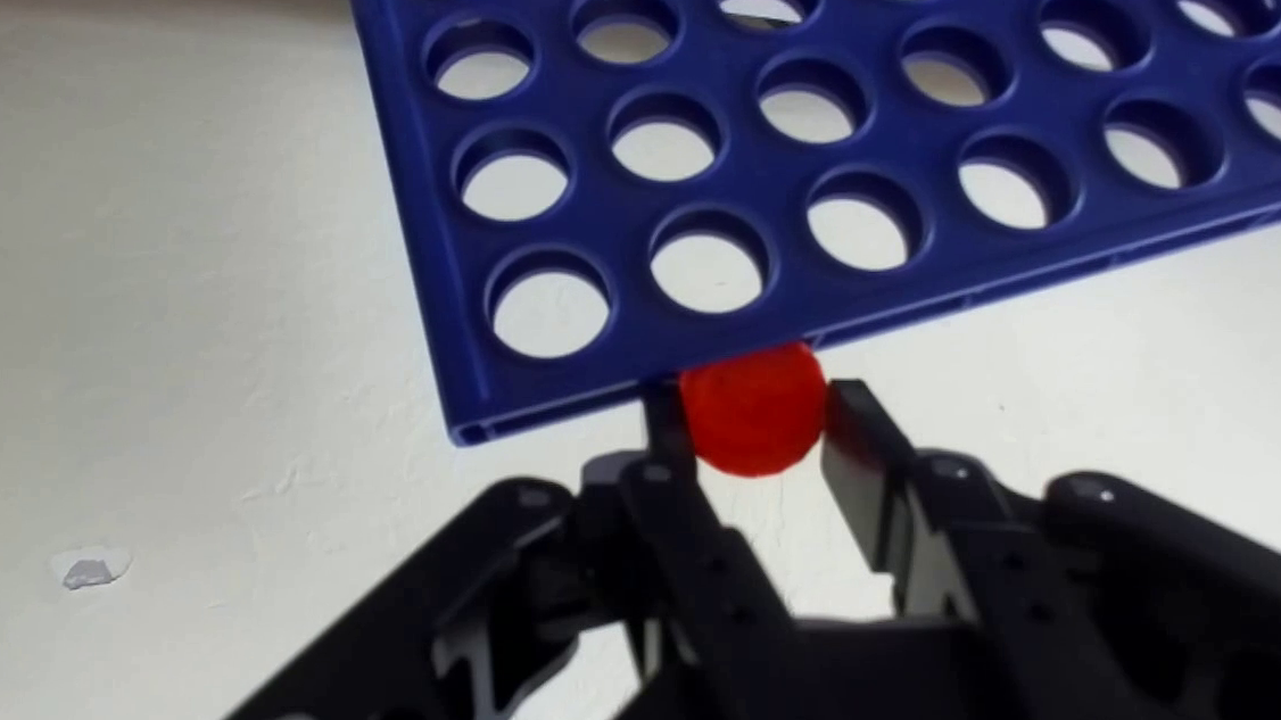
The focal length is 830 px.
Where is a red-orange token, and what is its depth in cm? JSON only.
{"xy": [753, 396], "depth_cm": 15.6}
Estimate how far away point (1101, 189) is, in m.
0.177
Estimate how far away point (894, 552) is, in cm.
13.4
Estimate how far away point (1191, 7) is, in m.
0.204
